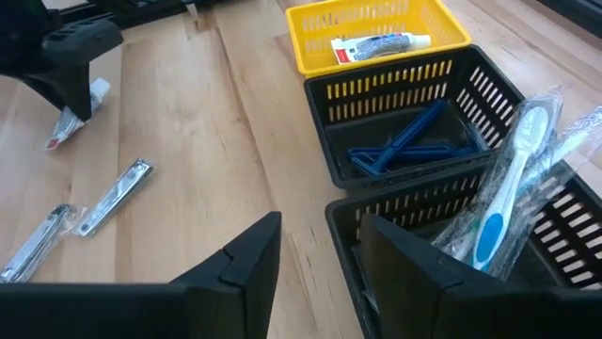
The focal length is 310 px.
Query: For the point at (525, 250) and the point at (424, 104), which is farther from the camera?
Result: The point at (424, 104)
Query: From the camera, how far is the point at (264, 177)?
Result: 0.275 m
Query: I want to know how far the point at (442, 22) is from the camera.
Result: 0.292 m
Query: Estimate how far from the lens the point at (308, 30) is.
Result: 0.339 m
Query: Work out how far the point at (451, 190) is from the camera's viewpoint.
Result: 0.205 m
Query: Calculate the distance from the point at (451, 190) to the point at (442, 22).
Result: 0.183 m
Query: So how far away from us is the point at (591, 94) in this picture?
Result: 0.286 m
